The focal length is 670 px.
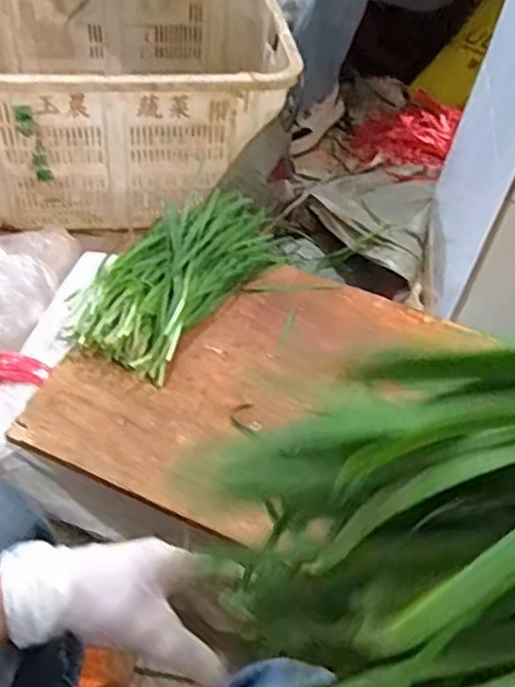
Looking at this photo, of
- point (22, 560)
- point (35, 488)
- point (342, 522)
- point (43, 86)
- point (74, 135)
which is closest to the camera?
point (342, 522)

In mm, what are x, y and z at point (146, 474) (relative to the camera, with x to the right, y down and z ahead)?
(-117, 138, 707)

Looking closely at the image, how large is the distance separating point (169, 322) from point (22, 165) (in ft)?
2.077

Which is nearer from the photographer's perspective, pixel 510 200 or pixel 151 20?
pixel 510 200

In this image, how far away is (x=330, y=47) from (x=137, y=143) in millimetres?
544

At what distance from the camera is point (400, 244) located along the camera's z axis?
4.173 feet

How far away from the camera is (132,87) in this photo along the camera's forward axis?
3.621ft

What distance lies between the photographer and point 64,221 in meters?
1.353

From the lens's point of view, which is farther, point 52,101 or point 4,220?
point 4,220

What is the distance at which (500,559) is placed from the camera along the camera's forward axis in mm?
228

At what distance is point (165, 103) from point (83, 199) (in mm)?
290

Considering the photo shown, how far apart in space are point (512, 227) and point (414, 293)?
390 millimetres

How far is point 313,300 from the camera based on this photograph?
2.968 feet

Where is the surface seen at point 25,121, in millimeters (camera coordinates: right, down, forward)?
(-409, -392, 1140)

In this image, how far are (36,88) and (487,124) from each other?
0.732 m

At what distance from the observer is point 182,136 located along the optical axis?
4.016 feet

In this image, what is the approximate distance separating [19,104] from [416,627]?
1.105 m

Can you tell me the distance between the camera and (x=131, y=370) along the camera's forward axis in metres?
0.788

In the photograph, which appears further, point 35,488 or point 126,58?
point 126,58

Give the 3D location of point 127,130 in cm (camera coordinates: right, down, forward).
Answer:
(-23.6, -38.8, 118.4)

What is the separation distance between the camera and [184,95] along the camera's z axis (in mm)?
1150

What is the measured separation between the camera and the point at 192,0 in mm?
1443

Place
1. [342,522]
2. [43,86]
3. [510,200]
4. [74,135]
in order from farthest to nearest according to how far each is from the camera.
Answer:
[74,135]
[43,86]
[510,200]
[342,522]
